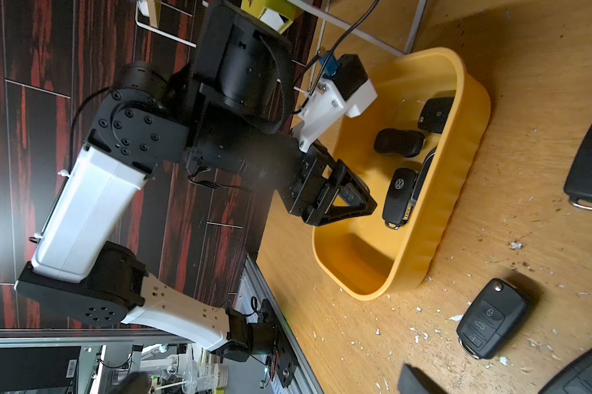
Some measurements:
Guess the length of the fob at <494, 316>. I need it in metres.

Roughly 0.065 m

